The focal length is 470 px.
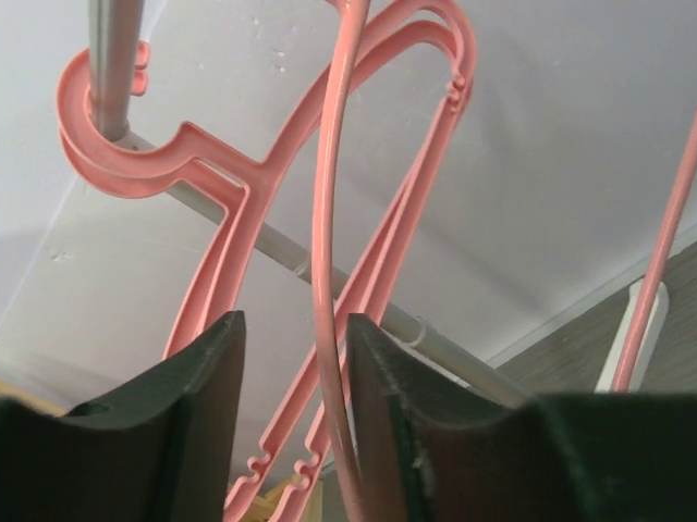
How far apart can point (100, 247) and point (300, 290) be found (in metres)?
0.269

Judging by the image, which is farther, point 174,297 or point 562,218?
point 174,297

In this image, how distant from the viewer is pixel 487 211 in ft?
1.813

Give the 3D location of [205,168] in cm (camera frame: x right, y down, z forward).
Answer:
(-8.7, -5.6, 27.8)

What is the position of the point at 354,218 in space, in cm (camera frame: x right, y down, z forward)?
(0.6, -5.1, 56.2)

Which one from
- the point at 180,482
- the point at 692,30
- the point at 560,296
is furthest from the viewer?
the point at 560,296

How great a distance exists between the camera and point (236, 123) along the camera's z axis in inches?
19.44

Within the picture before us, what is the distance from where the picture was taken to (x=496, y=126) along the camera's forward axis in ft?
1.628

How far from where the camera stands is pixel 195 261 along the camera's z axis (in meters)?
0.600

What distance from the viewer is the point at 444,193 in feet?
1.774

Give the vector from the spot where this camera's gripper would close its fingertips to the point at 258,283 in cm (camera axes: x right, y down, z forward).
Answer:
(-10.2, 1.0, 47.1)

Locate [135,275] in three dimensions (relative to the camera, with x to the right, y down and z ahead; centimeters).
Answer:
(-29.0, 2.0, 61.6)

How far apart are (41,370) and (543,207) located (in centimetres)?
77.9

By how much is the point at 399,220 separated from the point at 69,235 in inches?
18.72

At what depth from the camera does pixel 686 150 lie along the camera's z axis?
0.506 m

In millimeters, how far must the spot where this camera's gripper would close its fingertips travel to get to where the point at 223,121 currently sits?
401

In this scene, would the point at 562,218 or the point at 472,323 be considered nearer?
the point at 562,218

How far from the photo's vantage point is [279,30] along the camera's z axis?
443 mm

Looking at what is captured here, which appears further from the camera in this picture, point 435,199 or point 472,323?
point 472,323

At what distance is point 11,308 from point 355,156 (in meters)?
0.555

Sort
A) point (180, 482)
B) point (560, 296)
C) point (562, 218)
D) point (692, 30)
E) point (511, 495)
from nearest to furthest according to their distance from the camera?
point (511, 495)
point (180, 482)
point (692, 30)
point (562, 218)
point (560, 296)

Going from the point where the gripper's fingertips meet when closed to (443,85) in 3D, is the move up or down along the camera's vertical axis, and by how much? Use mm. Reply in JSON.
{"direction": "up", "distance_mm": 193}

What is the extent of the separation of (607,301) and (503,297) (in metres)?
0.113

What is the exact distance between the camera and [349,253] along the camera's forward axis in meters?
0.591

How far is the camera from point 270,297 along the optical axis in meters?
0.633

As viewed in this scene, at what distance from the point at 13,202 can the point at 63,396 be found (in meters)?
0.377

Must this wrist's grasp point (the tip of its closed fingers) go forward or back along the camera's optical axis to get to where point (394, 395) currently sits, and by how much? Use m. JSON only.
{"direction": "back", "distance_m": 0.066}
